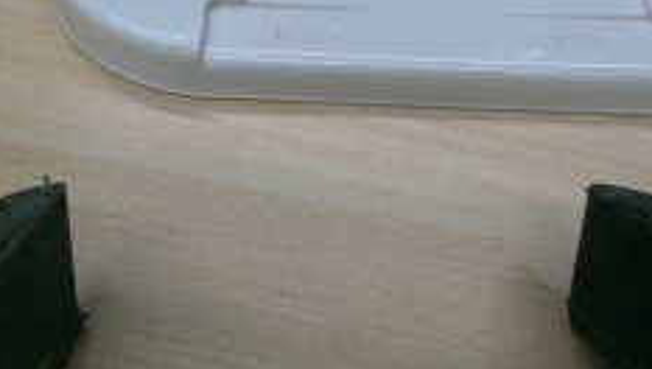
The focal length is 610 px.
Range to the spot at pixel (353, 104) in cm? roughly 12.1 cm
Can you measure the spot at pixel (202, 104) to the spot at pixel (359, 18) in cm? roughly 3.5 cm
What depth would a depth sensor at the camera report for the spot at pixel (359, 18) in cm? roughly 11.8 cm
